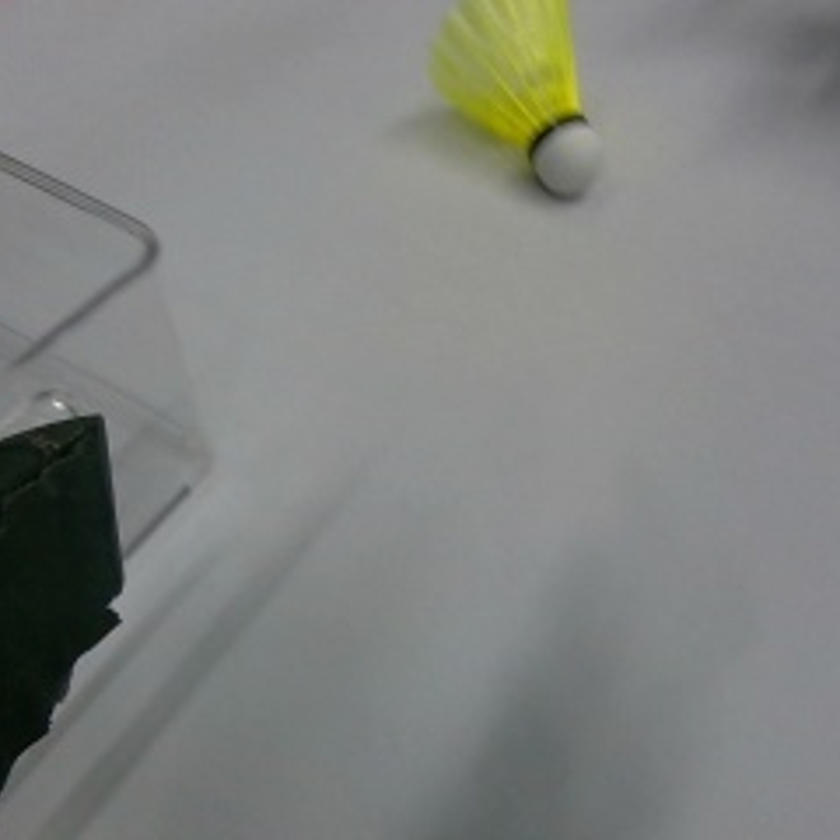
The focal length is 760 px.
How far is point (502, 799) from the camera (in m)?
0.16
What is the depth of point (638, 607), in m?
0.19
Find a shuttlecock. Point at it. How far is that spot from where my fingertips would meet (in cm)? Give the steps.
Where the fingertips would meet: pixel (489, 463), depth ≈ 11.2 cm
Shuttlecock: pixel (512, 85), depth ≈ 29.3 cm
Ahead = object depth - fingertip depth = 29.3 - 11.2 = 18.1 cm
Right of the fingertips ≈ 2.7 cm
Down from the fingertips ≈ -13.6 cm
Distance = √(ahead² + right² + down²) = √(18.1² + 2.7² + (-13.6)²) = 22.8 cm
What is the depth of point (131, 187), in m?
0.29
